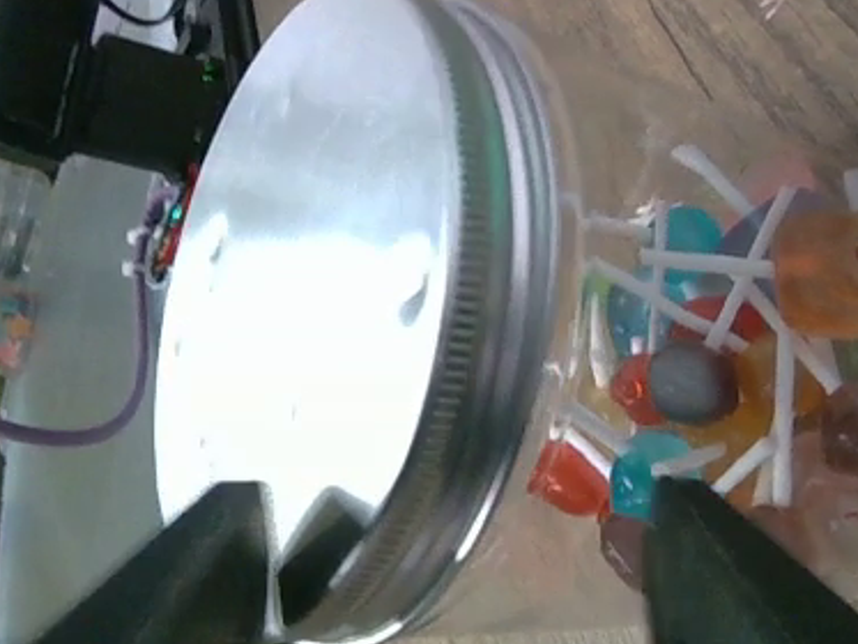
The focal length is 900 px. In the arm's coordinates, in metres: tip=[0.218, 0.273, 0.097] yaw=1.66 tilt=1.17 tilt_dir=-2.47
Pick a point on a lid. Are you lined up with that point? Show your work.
Lid: at (359, 313)
Going straight down, the gripper lands at: (459, 533)
Gap right in the image: about 0.000 m
Gap up in the image: about 0.022 m
Image right, in the arm's axes = (cos(yaw), sin(yaw)) = (cos(1.66), sin(1.66)) = (-0.089, 0.996)
Image up, in the arm's axes = (-sin(yaw), cos(yaw)) = (-0.996, -0.089)
Move = gap right * image right + gap up * image up = 0.000 * (-0.089, 0.996) + 0.022 * (-0.996, -0.089) = (-0.022, -0.002) m
Target = tip + move = (0.218, 0.273) + (-0.022, -0.002) = (0.196, 0.271) m
Length of the move = sqrt((-0.022)^2 + (-0.002)^2) = 0.022 m
Lined up (within 0.02 m)? 0.022 >= 0.02, so no
